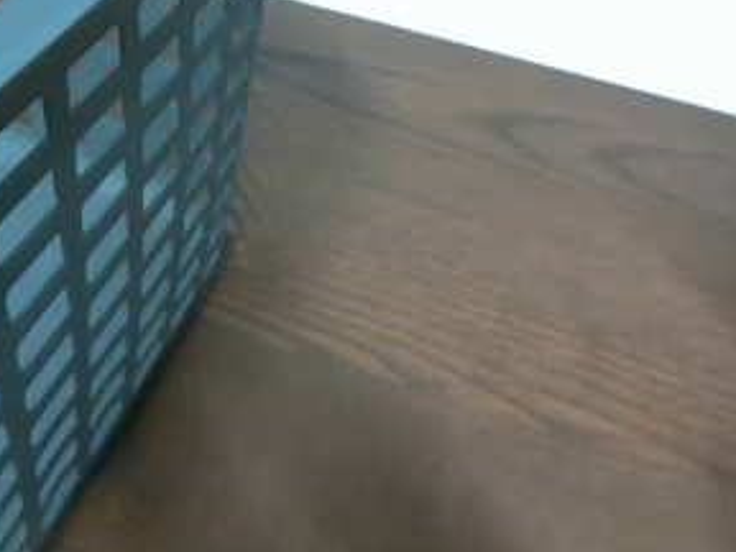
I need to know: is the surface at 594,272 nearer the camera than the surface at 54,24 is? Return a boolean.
false
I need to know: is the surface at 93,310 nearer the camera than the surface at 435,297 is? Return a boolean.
true
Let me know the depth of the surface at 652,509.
around 411 millimetres
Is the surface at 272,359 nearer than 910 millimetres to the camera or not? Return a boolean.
true
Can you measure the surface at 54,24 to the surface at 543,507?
around 326 millimetres
